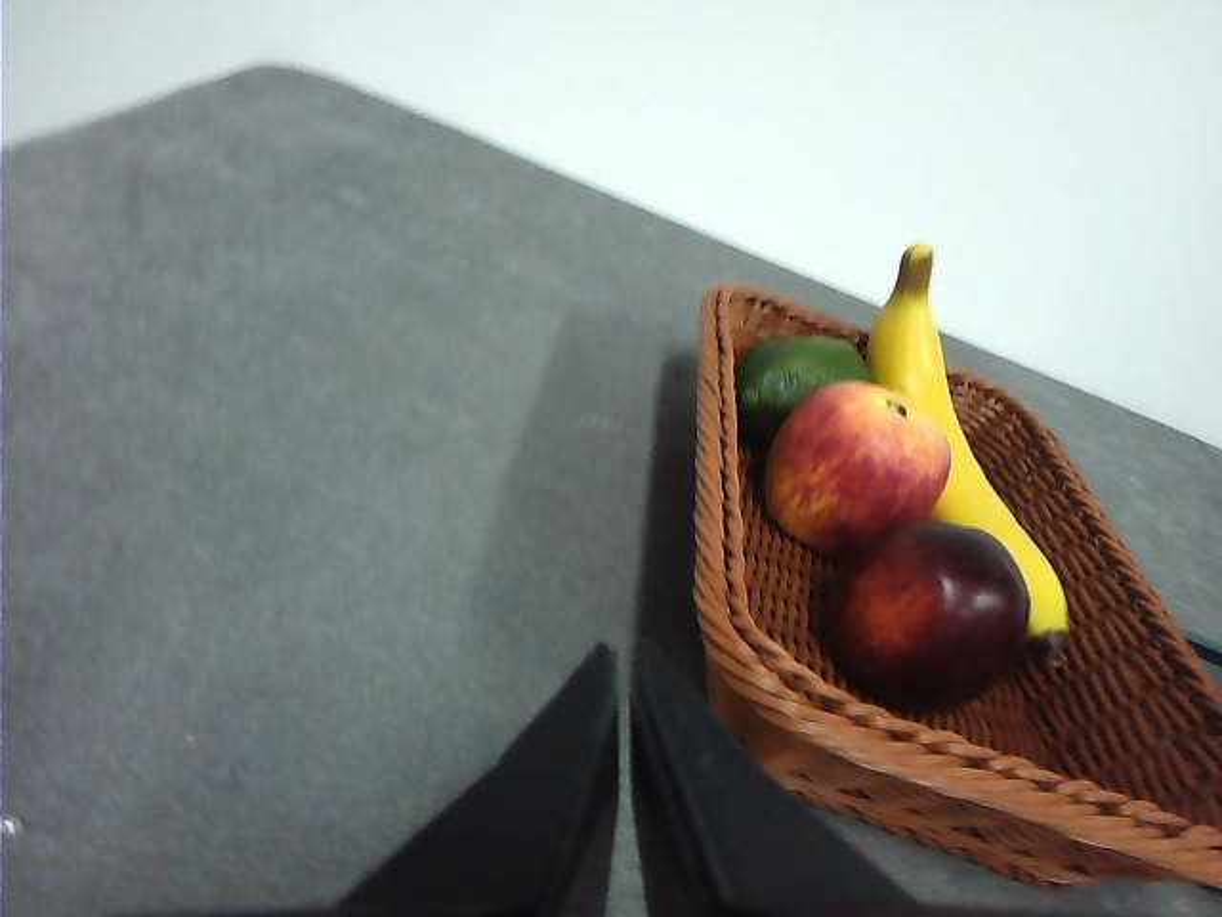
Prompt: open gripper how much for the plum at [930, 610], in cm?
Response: 6.6 centimeters

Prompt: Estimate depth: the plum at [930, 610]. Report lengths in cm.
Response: 28.0 centimeters

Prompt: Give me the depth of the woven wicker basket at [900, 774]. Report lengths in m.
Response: 0.220 meters

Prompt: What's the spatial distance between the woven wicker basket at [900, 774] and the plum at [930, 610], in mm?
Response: 74 millimeters

